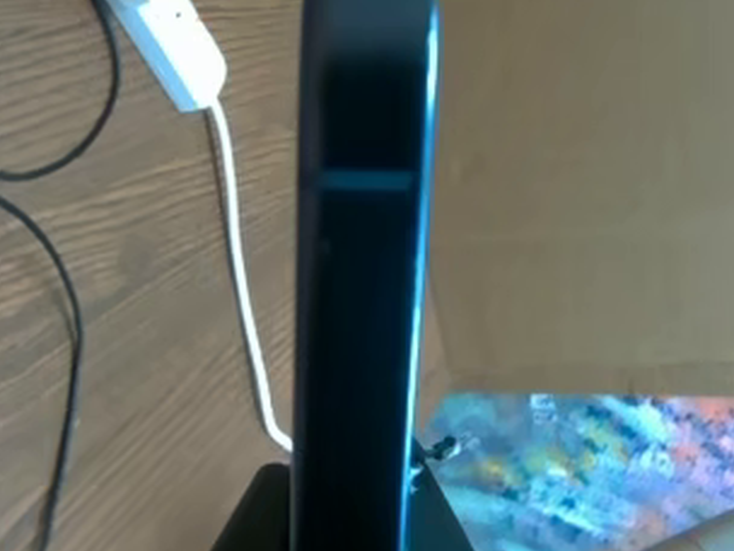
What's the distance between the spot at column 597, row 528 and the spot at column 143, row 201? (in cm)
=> 84.5
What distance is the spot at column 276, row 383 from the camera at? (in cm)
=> 73.3
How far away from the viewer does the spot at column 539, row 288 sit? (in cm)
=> 103.3
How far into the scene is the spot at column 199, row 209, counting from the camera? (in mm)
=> 652
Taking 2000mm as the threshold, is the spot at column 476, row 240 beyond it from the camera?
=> no
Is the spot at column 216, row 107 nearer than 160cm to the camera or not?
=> yes
